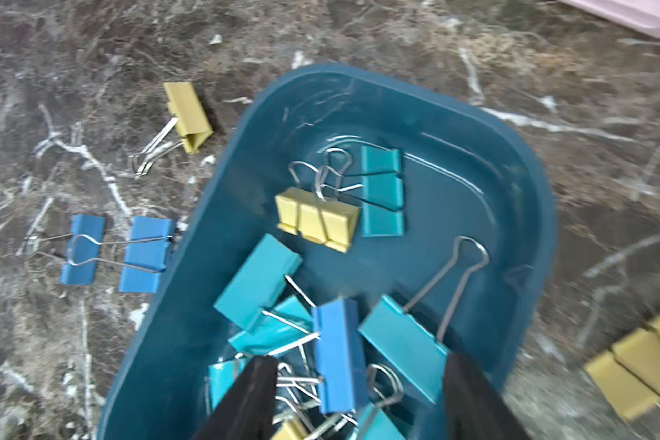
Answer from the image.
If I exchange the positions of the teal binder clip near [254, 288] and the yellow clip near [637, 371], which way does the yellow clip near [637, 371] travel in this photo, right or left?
left
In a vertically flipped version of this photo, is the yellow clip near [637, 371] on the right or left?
right
